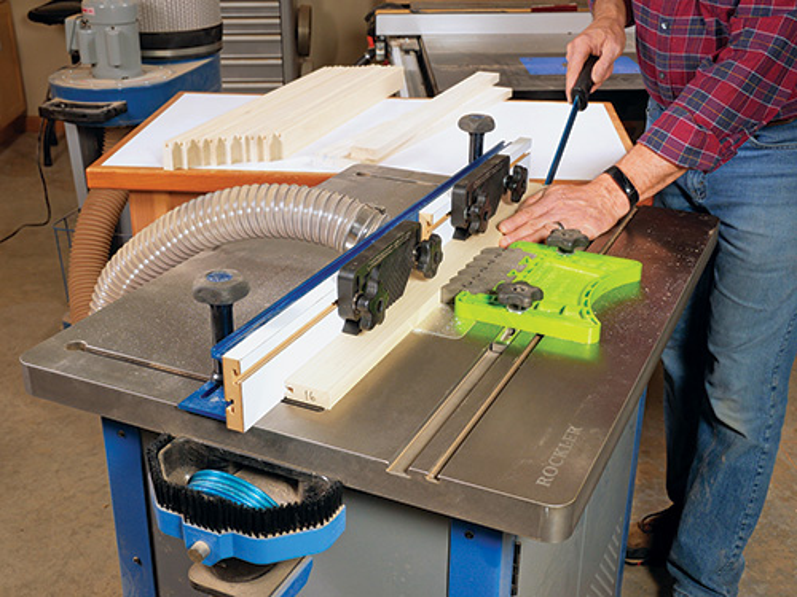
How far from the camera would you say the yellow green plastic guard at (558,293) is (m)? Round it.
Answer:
Roughly 1.76 m.
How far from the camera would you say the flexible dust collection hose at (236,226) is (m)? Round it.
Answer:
Roughly 1.83 m.
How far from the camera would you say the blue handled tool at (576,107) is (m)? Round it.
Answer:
Roughly 2.23 m.
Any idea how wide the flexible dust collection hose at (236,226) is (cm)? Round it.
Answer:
6 cm
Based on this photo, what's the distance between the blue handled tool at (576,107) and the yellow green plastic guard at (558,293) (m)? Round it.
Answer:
Estimated: 0.56 m.
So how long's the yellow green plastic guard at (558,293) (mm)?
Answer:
Probably 245 mm.
